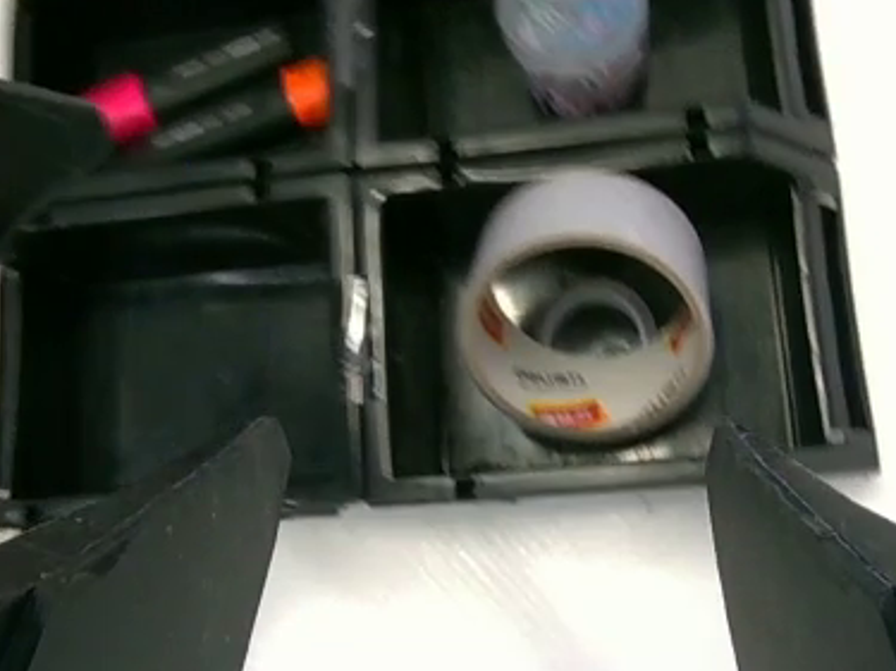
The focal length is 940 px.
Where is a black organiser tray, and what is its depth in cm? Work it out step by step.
Location: (397, 27)
Opposite edges: (54, 209), (833, 146)
Apparent span = √((833 - 54)² + (209 - 146)²) = 782 px
Real span ≈ 29.8 cm
Distance from the camera = focal length × real span / apparent span = 940 × 29.8 / 782 = 35.8 cm
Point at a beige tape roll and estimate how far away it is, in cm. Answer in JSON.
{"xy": [584, 330], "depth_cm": 39.3}
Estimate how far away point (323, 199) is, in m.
0.341
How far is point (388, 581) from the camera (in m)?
0.388
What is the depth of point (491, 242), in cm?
32.0
